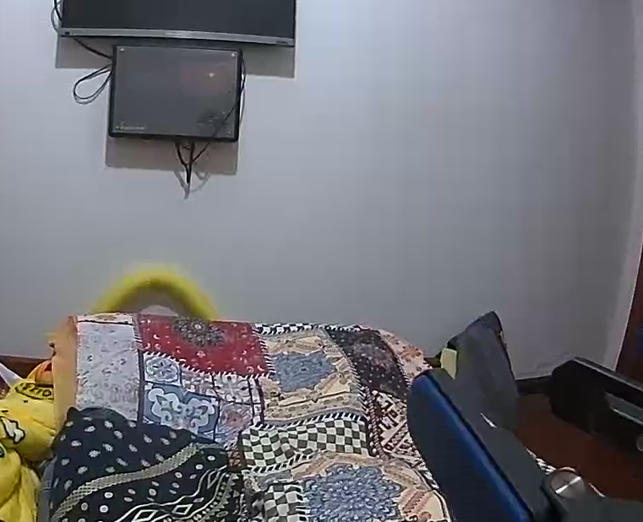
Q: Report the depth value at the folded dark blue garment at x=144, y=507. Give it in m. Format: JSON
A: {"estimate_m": 0.42}
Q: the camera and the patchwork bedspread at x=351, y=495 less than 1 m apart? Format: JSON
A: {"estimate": true}
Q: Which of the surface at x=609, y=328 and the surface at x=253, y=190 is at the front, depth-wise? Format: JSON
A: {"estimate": "surface at x=253, y=190"}
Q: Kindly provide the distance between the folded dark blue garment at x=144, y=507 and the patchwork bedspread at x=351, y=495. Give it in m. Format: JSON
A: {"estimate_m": 0.26}
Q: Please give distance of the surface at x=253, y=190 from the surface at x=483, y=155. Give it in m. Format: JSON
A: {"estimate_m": 0.86}
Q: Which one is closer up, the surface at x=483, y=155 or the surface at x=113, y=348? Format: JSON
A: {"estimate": "surface at x=113, y=348"}
